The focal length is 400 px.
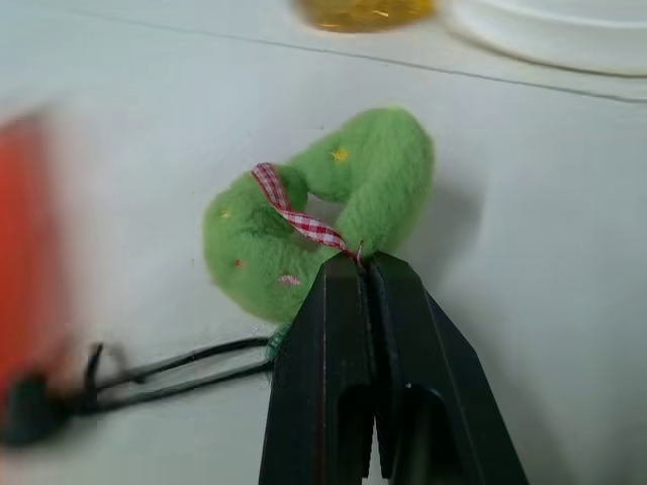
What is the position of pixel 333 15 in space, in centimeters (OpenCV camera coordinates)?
(0.9, -13.6, 23.9)

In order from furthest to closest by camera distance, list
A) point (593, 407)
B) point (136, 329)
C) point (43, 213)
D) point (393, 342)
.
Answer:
point (43, 213), point (136, 329), point (593, 407), point (393, 342)

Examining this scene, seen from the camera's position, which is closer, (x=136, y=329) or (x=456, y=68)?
(x=136, y=329)

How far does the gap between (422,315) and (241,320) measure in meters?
0.06

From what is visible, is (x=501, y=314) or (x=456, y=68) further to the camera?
(x=456, y=68)

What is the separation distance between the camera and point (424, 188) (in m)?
0.10

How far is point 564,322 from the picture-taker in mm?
103

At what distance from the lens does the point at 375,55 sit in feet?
0.72

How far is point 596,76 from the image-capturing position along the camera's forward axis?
17.4 centimetres

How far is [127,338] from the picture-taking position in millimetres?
120

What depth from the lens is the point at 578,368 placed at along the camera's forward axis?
3.75 inches

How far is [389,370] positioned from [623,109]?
162mm

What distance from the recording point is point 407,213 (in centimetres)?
10.0

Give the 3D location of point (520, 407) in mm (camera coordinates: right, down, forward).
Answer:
(46, 38, 91)

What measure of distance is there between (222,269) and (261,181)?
0.03m

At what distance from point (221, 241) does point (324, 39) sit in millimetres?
181

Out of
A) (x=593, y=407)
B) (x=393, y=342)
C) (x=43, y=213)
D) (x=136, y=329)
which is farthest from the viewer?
(x=43, y=213)

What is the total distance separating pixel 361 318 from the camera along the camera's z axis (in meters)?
0.07

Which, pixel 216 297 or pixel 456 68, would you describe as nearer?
pixel 216 297

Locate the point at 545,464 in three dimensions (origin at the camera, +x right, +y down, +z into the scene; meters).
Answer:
(0.048, 0.047, 0.085)

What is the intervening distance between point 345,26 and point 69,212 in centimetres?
18.4

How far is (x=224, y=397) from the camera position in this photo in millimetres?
102

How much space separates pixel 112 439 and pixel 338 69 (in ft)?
0.63
